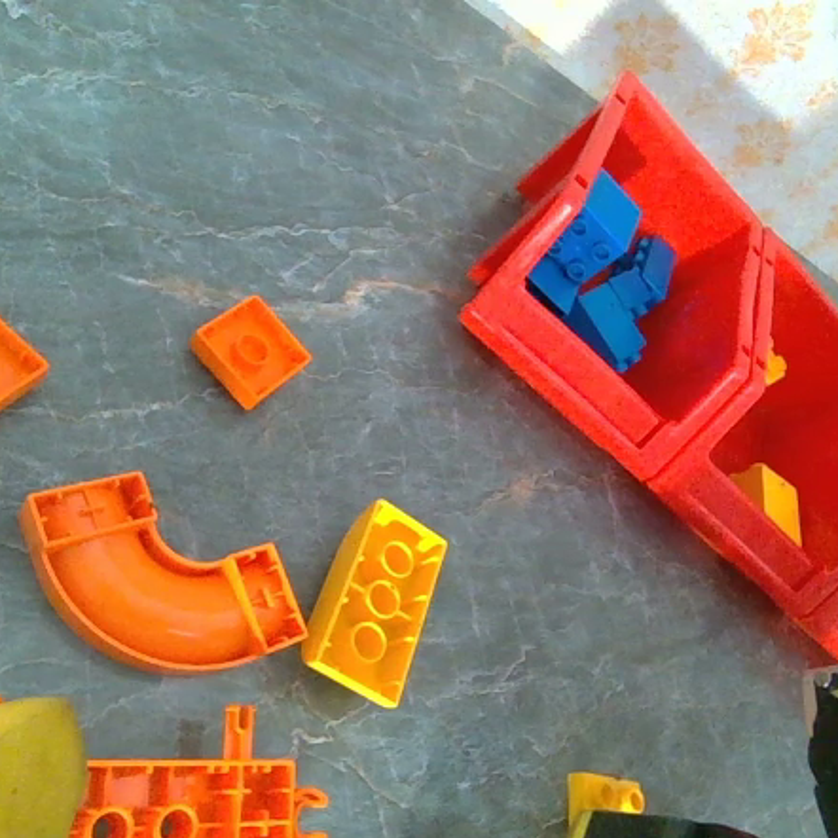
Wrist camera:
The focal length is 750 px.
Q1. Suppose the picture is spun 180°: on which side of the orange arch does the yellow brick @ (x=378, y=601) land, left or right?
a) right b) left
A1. b

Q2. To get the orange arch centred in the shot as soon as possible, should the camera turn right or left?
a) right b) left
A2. b

